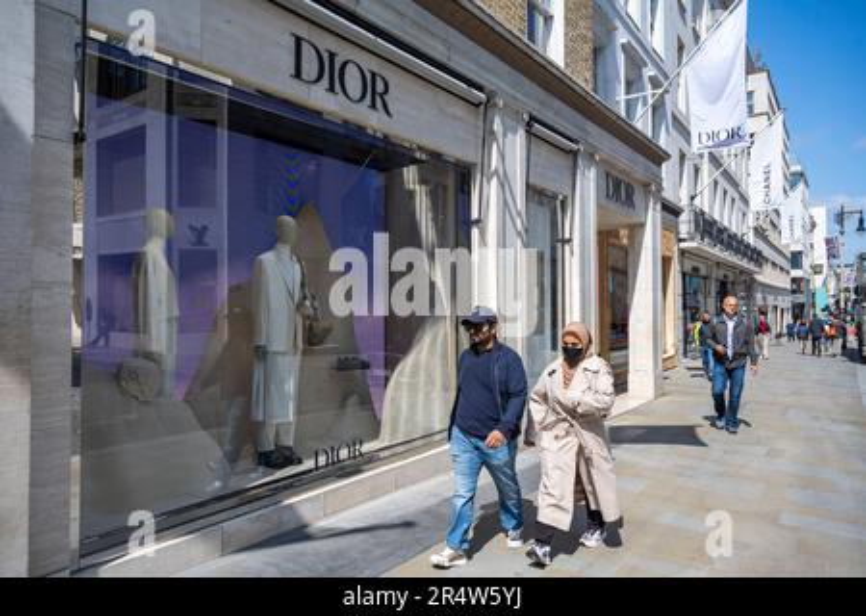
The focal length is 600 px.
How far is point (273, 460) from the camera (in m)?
5.371
